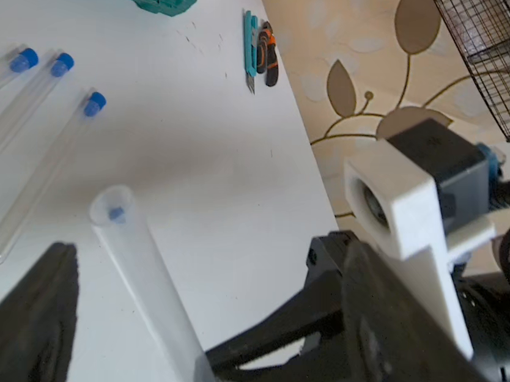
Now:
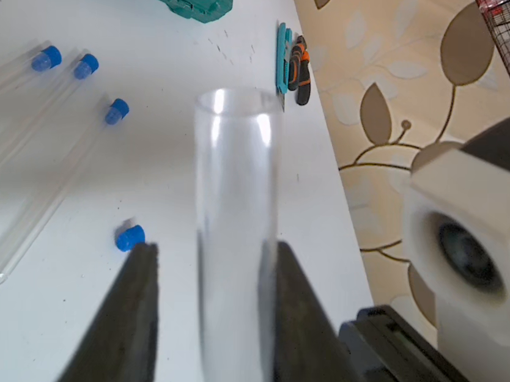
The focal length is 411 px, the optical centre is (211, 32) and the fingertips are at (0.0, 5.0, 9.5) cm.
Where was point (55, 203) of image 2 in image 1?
[44, 191]
